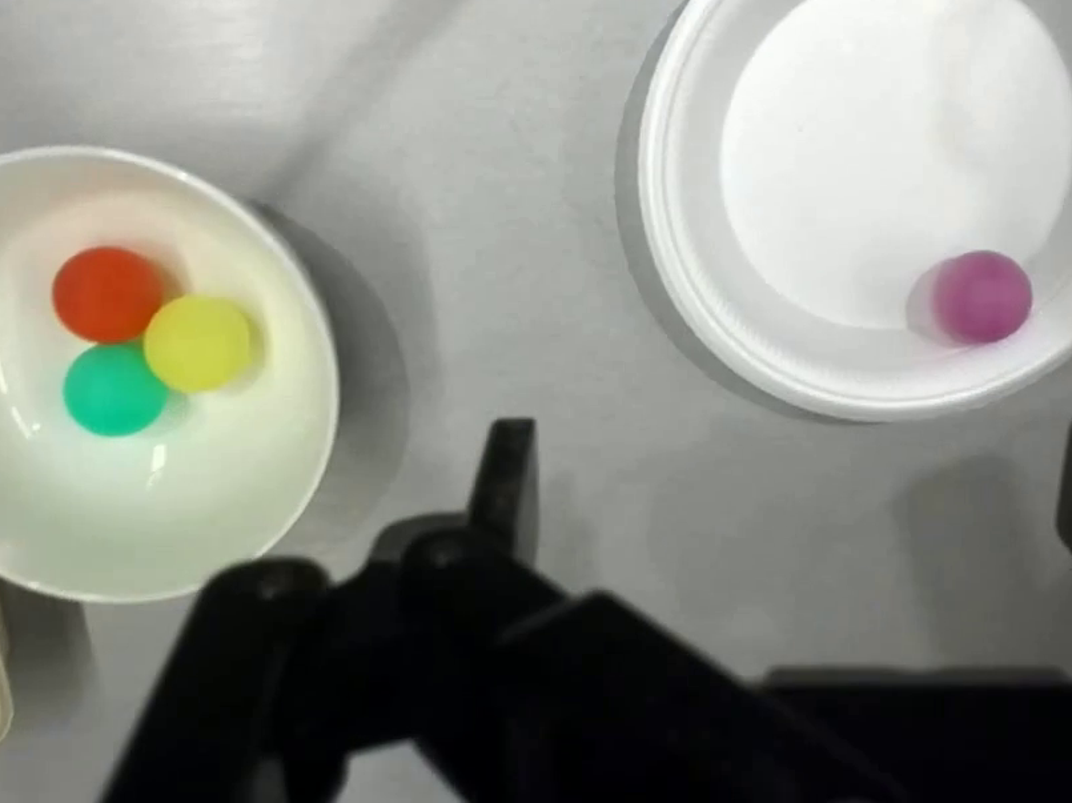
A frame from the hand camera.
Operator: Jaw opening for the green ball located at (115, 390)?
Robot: About 3.6 centimetres.
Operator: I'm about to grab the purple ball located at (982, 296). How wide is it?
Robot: About 4.2 centimetres.
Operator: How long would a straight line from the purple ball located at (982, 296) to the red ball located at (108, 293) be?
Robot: About 36.1 centimetres.
